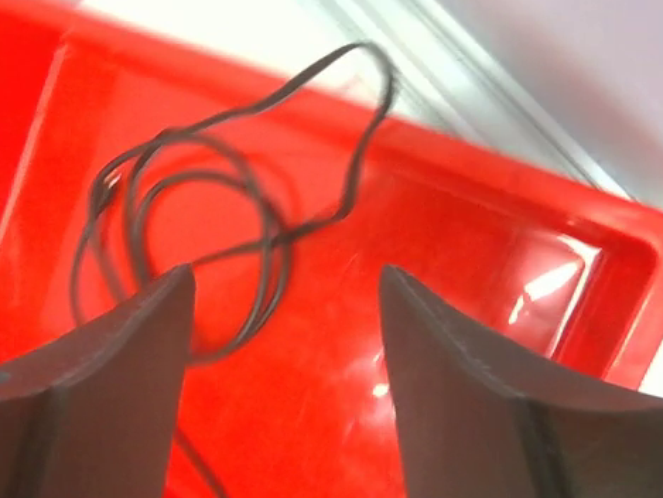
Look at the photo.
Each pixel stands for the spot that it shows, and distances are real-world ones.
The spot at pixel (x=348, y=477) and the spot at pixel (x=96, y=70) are 0.332 m apart.
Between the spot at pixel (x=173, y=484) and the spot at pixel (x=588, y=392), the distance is 0.359 m.
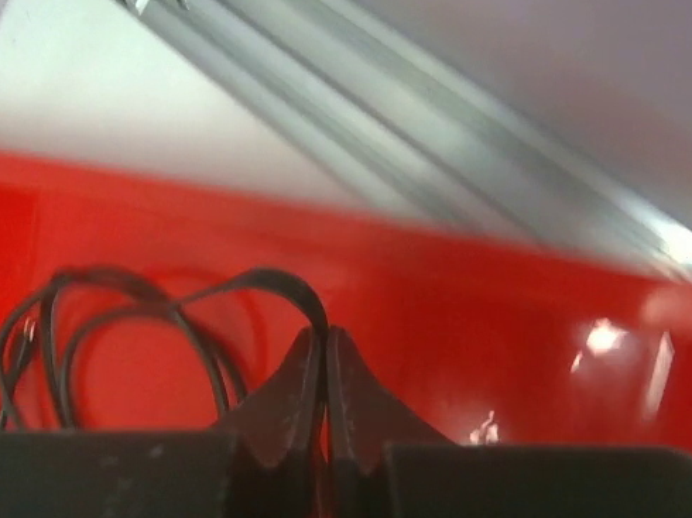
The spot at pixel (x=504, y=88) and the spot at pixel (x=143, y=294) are 0.193 m apart.
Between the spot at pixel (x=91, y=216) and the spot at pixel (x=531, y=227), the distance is 0.223 m.
